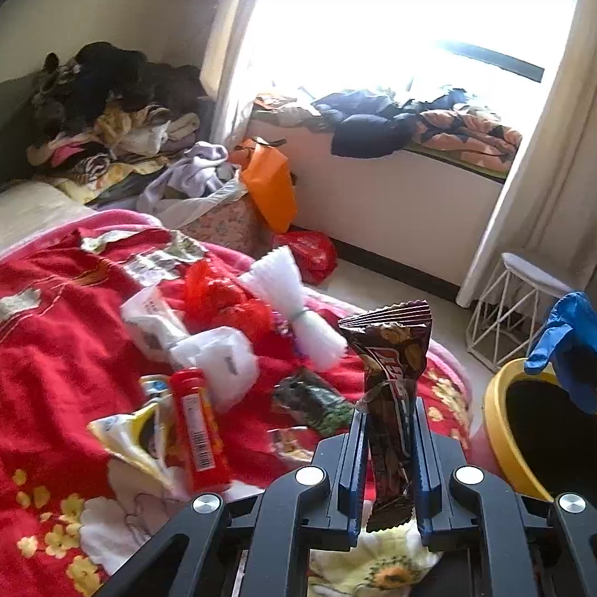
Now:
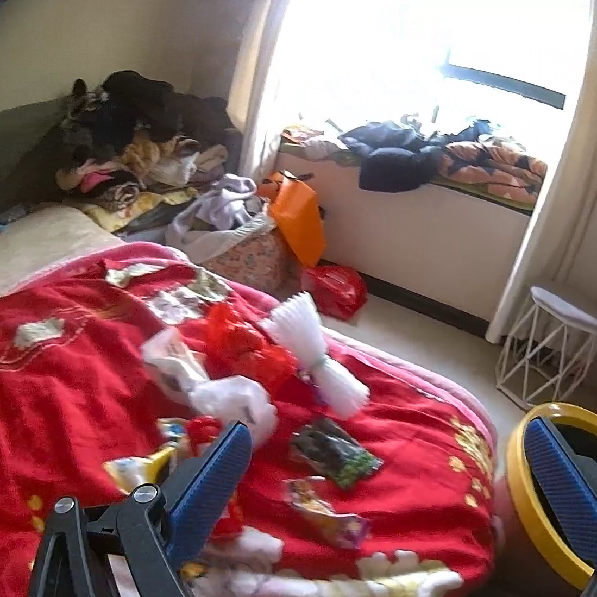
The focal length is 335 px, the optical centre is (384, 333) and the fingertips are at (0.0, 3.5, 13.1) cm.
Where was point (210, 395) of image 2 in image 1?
[192, 347]
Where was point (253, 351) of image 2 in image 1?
[233, 305]
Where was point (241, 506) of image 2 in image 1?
[227, 457]
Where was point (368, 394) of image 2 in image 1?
[346, 345]
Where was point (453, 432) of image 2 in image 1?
[430, 384]
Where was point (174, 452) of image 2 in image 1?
[157, 408]
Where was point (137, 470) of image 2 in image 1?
[121, 427]
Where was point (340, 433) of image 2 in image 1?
[321, 383]
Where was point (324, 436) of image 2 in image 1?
[305, 387]
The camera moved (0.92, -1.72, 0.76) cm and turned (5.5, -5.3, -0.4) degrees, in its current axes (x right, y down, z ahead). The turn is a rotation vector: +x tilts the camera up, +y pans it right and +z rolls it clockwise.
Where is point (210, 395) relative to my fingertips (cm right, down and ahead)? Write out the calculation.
Match in image 1: (192, 347)
Lens distortion: too large to triangulate
Estimated depth ≈ 25.1 cm
Right of the camera ≈ -14.6 cm
Down from the camera ≈ 5.2 cm
Offset = (right, down, depth) - fingertips = (-14.6, 5.2, 25.1) - (0.0, 3.5, 13.1) = (-14.6, 1.7, 12.0) cm
If I closed now, would that point be between the fingertips? no
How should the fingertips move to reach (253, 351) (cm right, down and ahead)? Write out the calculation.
Match in image 1: (233, 305)
Lens distortion: too large to triangulate
Estimated depth ≈ 32.4 cm
Right of the camera ≈ -13.3 cm
Down from the camera ≈ 1.9 cm
Offset = (right, down, depth) - fingertips = (-13.3, 1.9, 32.4) - (0.0, 3.5, 13.1) = (-13.3, -1.6, 19.3) cm
If I closed now, would that point be between the fingertips? no
